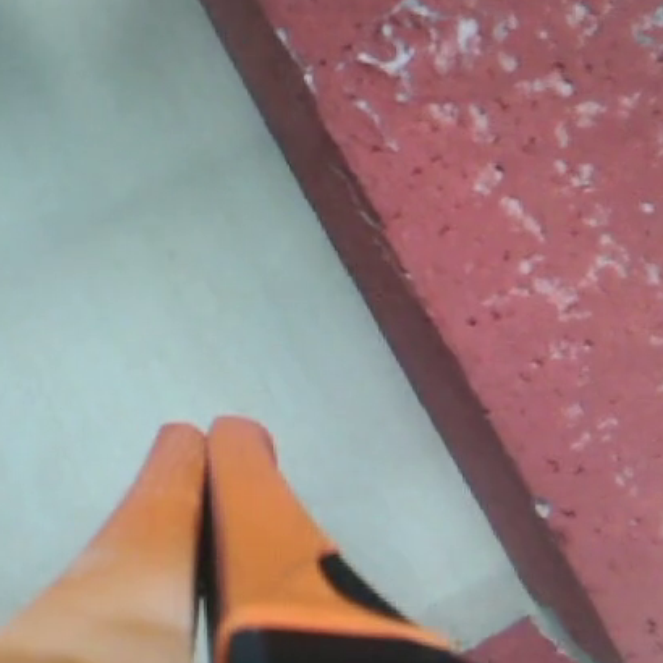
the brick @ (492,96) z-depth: 13.5 cm
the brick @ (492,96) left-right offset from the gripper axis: Right 4.8 cm
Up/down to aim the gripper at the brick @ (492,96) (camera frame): Up
